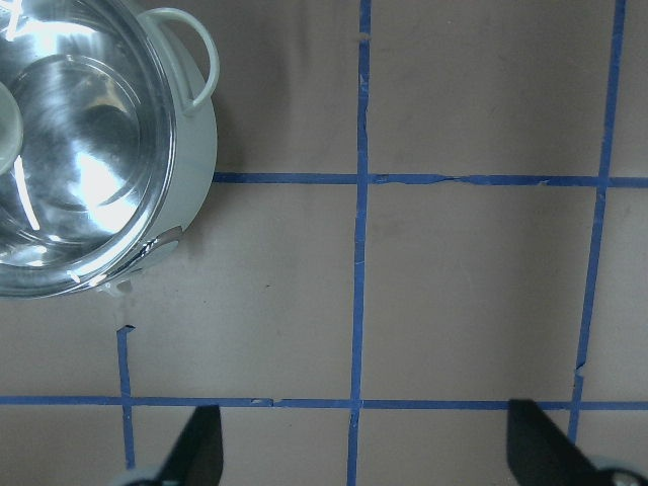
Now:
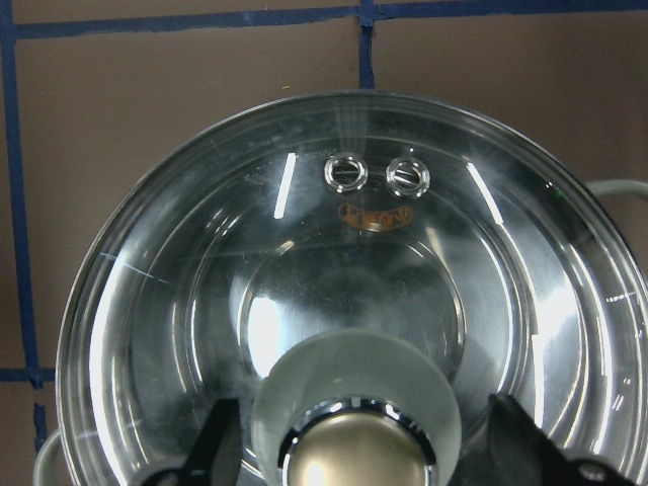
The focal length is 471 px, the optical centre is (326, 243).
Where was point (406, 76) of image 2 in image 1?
out of view
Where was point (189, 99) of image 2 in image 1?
out of view
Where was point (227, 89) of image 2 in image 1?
out of view
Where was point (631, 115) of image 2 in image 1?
out of view
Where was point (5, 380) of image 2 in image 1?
out of view
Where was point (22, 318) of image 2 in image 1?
out of view
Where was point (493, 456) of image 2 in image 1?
on the gripper
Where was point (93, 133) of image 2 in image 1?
out of view
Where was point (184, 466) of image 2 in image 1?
on the gripper
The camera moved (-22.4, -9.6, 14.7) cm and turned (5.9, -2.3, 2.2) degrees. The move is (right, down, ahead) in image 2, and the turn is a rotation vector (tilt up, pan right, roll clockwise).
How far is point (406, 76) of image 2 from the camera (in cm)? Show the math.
In image 1: out of view, so can't triangulate
Depth by eye ≈ 31.0 cm
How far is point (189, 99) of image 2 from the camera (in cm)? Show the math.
In image 1: out of view, so can't triangulate
Depth by eye ≈ 31.6 cm
